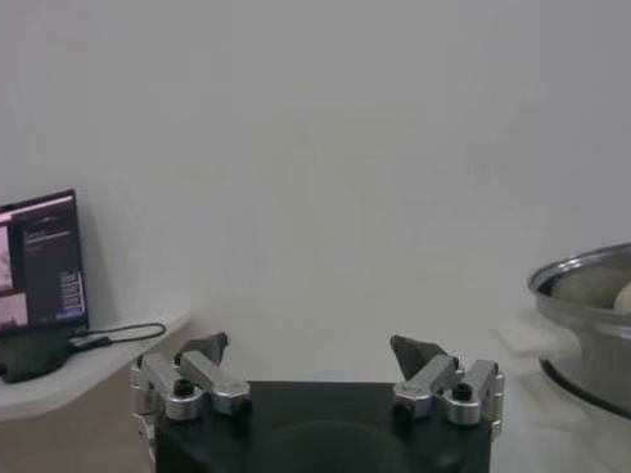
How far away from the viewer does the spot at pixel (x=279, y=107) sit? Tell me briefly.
From where the picture was taken, the spot at pixel (x=279, y=107) is about 28.5 inches away.
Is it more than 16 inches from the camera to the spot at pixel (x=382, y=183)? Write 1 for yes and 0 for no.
1
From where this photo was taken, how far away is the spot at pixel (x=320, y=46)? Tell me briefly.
From where the picture was taken, the spot at pixel (x=320, y=46) is about 27.9 inches away.
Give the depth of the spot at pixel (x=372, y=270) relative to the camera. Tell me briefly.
The spot at pixel (x=372, y=270) sits 27.8 inches from the camera.
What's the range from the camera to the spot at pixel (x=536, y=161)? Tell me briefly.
From the viewpoint of this photo, the spot at pixel (x=536, y=161) is 26.0 inches away.
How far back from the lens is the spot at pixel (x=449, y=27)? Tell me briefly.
The spot at pixel (x=449, y=27) has a depth from the camera of 26.6 inches.
